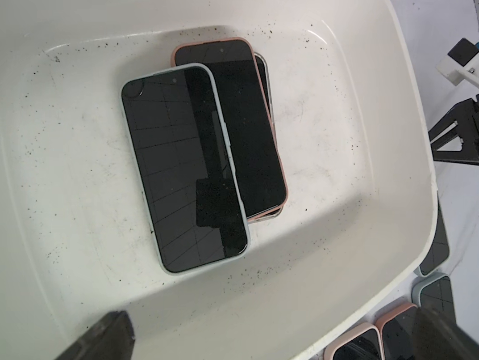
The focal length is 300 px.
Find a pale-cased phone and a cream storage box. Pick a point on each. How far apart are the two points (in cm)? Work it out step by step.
Pale-cased phone: at (184, 167), depth ≈ 24.1 cm
Cream storage box: at (6, 114), depth ≈ 20.2 cm
Gap across the image ≈ 11.6 cm
Depth gap = 24.1 - 20.2 = 3.9 cm
Total distance = √(gap across the image² + depth gap²) = √(11.6² + 3.9²) = 12.2 cm
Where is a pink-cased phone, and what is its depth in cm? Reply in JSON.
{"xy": [247, 123], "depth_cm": 26.7}
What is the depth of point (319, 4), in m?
0.31
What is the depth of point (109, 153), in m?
0.23
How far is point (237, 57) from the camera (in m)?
0.27
